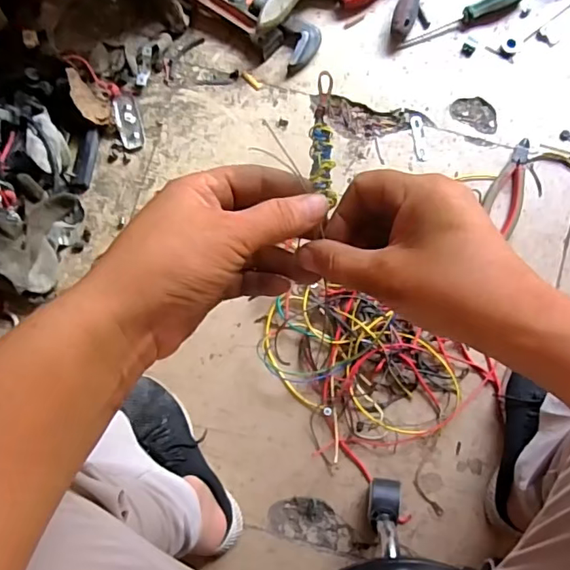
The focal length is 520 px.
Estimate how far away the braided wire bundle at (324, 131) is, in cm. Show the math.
Edge pixels: (324, 71), (329, 208)
Physical size ≈ 7.3 cm
Size in pixels = sqrt((329 - 324)^2 + (208 - 71)^2) = 137 px
Depth = focal length * physical size / size in pixels = 520 * 7.3 / 137 = 27.7 cm
